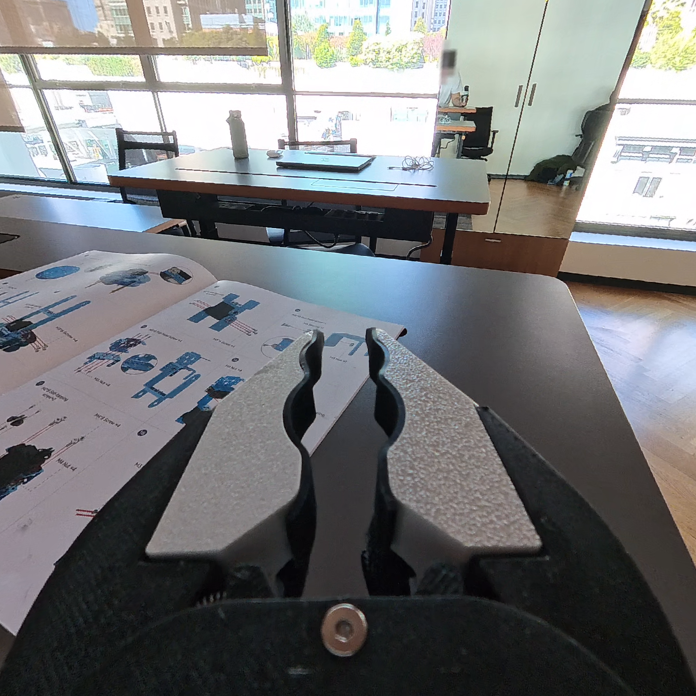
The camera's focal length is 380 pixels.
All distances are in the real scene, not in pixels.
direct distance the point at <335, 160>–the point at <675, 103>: 2582 millimetres
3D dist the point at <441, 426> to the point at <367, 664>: 52 millimetres
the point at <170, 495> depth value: 72 millimetres
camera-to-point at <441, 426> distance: 88 millimetres
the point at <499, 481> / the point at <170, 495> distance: 64 millimetres
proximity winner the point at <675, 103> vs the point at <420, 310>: the point at <420, 310>
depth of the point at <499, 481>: 74 millimetres
